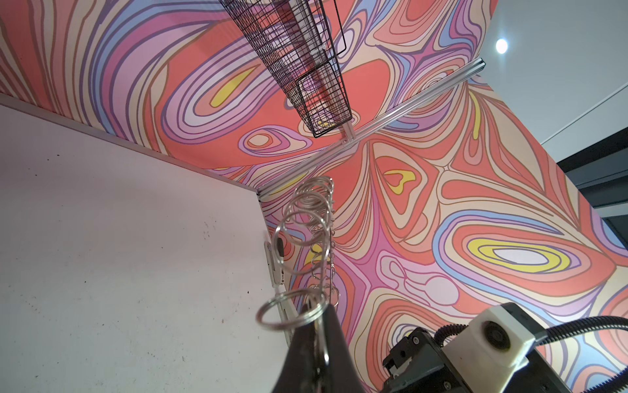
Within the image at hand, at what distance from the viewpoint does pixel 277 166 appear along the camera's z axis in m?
0.882

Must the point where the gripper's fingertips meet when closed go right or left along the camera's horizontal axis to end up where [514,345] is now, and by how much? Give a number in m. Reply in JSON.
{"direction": "right", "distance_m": 0.160}

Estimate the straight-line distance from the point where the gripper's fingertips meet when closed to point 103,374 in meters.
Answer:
0.395

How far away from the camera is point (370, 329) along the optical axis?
73.9cm

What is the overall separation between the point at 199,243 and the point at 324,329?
1.800 ft

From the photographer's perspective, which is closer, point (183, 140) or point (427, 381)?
point (427, 381)

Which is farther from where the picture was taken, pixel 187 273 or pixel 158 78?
pixel 187 273

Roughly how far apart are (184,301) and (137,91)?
1.318 feet

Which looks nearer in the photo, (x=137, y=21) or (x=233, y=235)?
(x=137, y=21)

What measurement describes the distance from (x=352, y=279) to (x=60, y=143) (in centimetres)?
79.5

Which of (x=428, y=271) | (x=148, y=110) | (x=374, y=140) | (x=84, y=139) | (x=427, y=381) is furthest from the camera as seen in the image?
(x=374, y=140)

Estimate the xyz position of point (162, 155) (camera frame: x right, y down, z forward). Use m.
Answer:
(-0.391, -0.090, 0.561)

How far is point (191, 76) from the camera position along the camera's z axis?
453 mm

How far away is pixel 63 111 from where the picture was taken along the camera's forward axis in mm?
408

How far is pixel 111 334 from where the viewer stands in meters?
0.322

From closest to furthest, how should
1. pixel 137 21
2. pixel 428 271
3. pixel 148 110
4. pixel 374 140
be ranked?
pixel 137 21 → pixel 148 110 → pixel 428 271 → pixel 374 140

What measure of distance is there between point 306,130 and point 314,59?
0.282 meters

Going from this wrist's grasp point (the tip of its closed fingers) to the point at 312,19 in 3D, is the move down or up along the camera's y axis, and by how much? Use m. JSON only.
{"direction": "up", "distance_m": 0.357}

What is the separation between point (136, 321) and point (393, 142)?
850 millimetres

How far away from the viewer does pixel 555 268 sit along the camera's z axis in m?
0.604

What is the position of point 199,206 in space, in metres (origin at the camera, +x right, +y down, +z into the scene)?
(-0.313, 0.034, 0.594)

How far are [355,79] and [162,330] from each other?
710 mm

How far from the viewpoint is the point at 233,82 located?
1.659 feet

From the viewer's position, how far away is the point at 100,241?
361 millimetres

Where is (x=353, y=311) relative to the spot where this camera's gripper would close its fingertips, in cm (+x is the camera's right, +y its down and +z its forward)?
(13.3, 33.7, 67.4)

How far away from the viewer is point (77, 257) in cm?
32.6

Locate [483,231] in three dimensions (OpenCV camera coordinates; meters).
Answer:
(0.522, 0.110, 0.679)
